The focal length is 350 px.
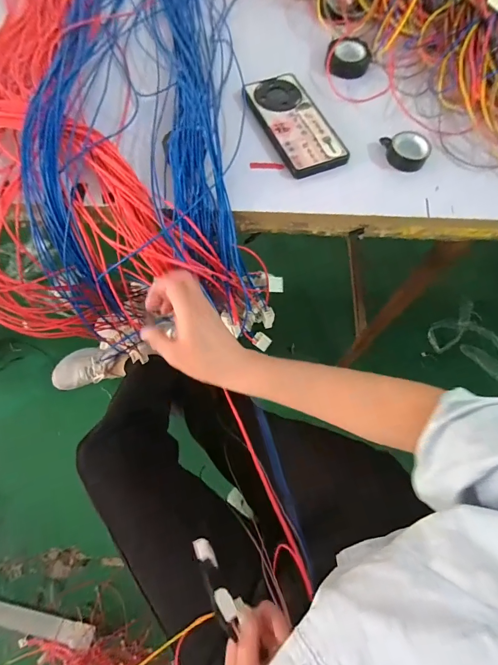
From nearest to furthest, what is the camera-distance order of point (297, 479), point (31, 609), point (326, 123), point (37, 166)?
point (37, 166) → point (326, 123) → point (297, 479) → point (31, 609)

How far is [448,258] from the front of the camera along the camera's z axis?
1290 mm

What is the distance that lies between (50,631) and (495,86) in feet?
4.466

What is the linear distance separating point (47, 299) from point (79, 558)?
2.619 ft

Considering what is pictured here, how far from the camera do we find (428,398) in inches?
15.52

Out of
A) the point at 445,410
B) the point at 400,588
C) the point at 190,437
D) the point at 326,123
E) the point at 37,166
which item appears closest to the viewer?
the point at 400,588

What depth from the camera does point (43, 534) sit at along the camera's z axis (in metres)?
0.979

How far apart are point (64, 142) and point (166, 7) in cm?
30.2

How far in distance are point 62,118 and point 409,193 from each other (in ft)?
1.350

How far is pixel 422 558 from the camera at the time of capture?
25.6 cm

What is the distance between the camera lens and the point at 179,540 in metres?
0.514

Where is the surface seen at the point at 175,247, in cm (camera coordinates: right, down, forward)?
(-8.4, -9.6, 40.0)

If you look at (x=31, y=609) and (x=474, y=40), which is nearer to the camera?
(x=474, y=40)

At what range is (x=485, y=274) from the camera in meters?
1.233

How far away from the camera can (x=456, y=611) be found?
214 millimetres

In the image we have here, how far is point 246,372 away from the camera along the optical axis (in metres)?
0.396

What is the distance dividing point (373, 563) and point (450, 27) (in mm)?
669

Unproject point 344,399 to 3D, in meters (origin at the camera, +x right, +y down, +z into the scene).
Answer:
(0.109, 0.077, 0.405)

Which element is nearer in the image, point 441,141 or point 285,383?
point 285,383

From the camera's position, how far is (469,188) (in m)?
0.416

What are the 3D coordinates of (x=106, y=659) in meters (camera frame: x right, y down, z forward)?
(-0.319, 0.732, 0.792)

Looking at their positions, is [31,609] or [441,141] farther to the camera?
[31,609]

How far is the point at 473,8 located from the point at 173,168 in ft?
1.529
